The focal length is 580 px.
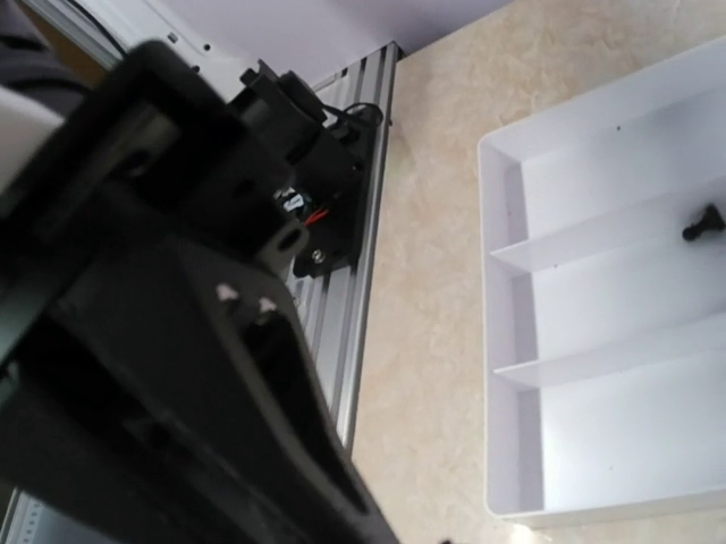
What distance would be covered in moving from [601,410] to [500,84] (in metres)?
0.313

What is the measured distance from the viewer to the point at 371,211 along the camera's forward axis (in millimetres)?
506

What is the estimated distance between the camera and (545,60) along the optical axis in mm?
467

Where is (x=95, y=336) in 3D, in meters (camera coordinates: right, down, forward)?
(-0.042, 0.010, 0.089)

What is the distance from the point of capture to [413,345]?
39.9 centimetres

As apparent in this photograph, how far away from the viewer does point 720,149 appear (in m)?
0.315

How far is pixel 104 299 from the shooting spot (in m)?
0.089

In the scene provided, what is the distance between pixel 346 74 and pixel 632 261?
47.3 cm

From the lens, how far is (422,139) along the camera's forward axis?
0.519 meters

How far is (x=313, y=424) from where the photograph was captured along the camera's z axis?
0.125 m

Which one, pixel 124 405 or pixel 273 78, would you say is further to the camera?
pixel 273 78

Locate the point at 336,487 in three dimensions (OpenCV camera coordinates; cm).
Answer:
(-0.4, 4.4, 11.4)

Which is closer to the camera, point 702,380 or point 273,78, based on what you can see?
point 702,380

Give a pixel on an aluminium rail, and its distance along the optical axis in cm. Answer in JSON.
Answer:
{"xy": [353, 285], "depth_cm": 47.1}

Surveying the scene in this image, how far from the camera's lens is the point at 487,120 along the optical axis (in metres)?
0.474

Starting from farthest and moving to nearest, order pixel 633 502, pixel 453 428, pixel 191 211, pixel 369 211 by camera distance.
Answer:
pixel 369 211
pixel 453 428
pixel 633 502
pixel 191 211

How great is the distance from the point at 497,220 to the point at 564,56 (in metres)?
0.182

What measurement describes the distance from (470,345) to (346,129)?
0.303 m
